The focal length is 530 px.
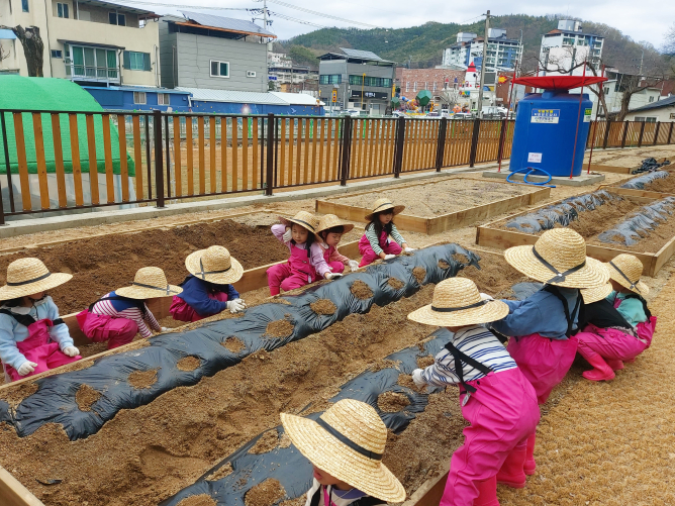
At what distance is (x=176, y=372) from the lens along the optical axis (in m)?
2.94

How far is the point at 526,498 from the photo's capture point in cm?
252

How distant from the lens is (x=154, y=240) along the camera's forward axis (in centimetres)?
589

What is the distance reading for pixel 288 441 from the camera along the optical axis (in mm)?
2430

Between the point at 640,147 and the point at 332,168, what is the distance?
21.5 m

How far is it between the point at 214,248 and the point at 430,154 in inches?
433

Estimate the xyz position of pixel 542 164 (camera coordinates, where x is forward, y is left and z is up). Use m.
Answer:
(13.53, -5.15, 2.24)

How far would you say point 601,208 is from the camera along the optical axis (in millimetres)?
9368

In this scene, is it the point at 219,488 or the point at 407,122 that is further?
the point at 407,122

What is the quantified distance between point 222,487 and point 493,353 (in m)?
1.27

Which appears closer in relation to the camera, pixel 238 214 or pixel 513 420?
pixel 513 420

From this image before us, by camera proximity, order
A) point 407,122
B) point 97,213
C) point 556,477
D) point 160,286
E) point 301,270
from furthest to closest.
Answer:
point 407,122, point 97,213, point 301,270, point 160,286, point 556,477

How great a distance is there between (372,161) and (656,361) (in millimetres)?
8546

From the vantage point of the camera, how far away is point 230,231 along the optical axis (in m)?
6.65

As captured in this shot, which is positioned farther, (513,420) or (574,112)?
(574,112)

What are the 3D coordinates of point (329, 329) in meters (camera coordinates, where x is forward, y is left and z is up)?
(3.86, 0.06, -0.56)

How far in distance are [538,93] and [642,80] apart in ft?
172

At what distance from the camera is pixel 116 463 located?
2402 millimetres

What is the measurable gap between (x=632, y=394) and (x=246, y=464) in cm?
266

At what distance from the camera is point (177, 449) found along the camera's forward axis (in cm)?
259

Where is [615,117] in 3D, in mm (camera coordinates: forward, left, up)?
(38544, -19813, 9637)

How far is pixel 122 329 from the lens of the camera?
3500mm

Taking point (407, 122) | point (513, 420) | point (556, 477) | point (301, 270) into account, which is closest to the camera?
point (513, 420)
